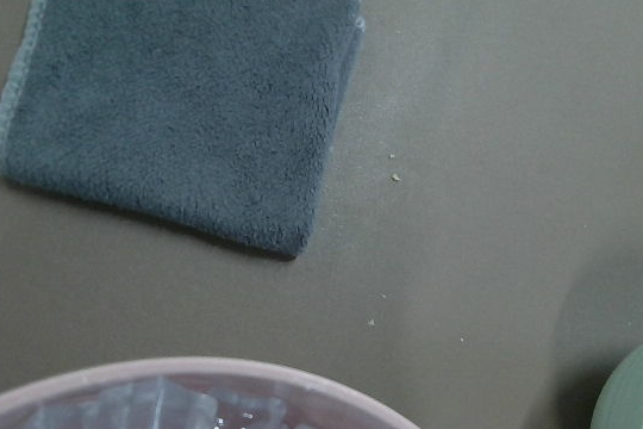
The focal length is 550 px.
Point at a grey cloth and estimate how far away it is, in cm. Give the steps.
Location: (180, 105)
Endpoints: (22, 44), (333, 125)
Size in pixels = √((333 − 22)² + (125 − 44)²) = 321 px
Actual size ≈ 12.2 cm
Distance = focal length × actual size / size in pixels = 550 × 12.2 / 321 = 20.9 cm
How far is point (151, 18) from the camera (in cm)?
21.9
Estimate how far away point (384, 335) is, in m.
0.249
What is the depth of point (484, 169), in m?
0.276
